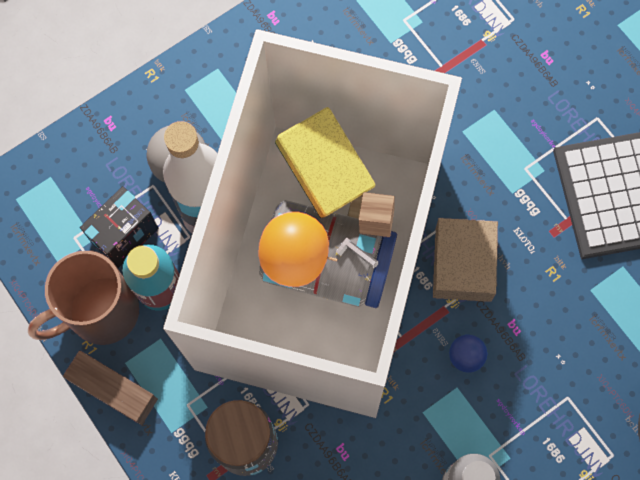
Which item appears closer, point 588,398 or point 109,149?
point 588,398

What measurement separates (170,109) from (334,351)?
0.339 meters

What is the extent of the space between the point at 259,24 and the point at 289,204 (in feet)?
0.899

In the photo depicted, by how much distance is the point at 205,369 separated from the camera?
1151 mm

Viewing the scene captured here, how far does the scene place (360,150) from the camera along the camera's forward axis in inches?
48.93

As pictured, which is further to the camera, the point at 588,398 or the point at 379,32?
the point at 379,32

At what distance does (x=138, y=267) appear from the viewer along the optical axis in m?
1.095

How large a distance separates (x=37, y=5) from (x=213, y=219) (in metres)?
1.449

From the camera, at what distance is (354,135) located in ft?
3.981

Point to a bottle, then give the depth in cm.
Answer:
[187,170], 104.8 cm

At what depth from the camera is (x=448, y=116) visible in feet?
3.345

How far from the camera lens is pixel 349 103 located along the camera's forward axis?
1.133 metres

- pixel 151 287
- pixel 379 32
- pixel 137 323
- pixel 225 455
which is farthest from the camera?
pixel 379 32

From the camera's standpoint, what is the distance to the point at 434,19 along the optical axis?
50.81 inches

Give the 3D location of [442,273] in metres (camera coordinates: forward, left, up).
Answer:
(1.163, -0.130, -0.035)

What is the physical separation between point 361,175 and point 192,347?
23.8 centimetres

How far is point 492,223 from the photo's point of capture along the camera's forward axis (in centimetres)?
117.8

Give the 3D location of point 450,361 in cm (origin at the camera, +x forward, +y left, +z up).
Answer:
(117.7, -14.0, -13.0)
